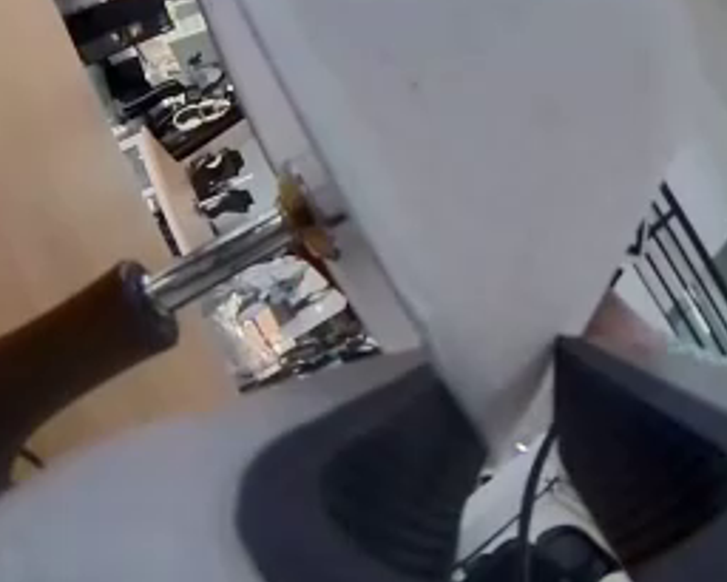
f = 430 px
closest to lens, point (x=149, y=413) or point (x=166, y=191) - Point (x=149, y=413).
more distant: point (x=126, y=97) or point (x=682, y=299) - Point (x=126, y=97).
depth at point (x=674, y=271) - 2.74 metres.
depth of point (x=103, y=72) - 4.02 metres.
